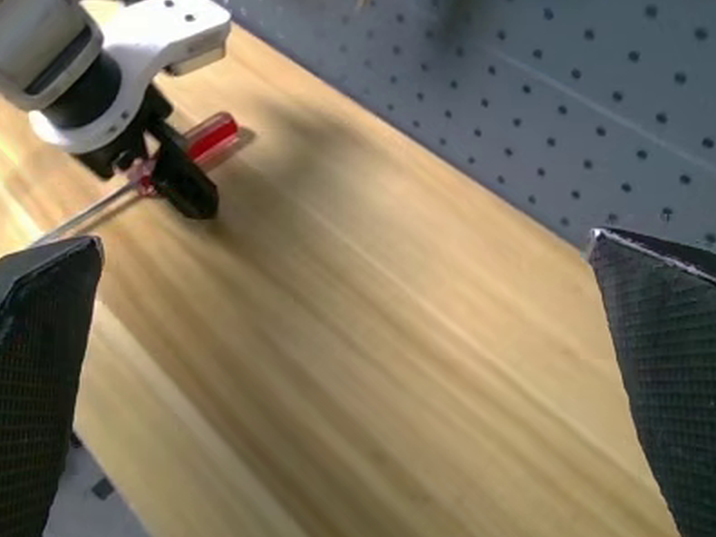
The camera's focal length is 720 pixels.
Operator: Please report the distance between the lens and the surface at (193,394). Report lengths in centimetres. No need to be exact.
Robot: 39 centimetres
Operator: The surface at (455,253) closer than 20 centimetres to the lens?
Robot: no
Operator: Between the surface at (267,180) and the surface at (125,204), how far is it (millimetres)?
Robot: 97 millimetres
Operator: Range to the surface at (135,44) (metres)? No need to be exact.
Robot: 0.37 metres
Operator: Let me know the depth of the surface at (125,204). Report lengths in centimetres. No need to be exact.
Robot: 47 centimetres
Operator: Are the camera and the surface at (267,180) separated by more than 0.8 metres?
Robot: no
